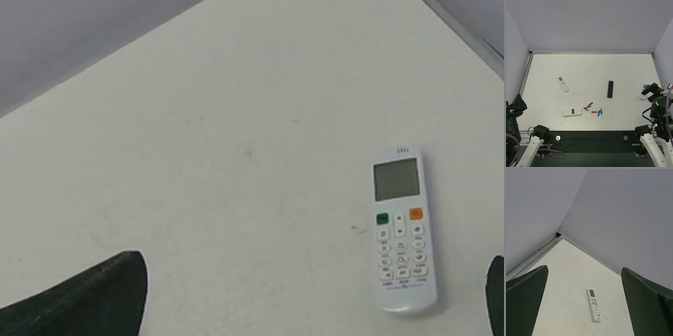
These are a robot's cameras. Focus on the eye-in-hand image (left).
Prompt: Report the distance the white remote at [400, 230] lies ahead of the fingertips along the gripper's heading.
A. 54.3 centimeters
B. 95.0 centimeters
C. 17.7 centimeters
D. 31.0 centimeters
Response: C

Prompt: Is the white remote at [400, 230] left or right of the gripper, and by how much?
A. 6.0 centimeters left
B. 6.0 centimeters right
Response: B

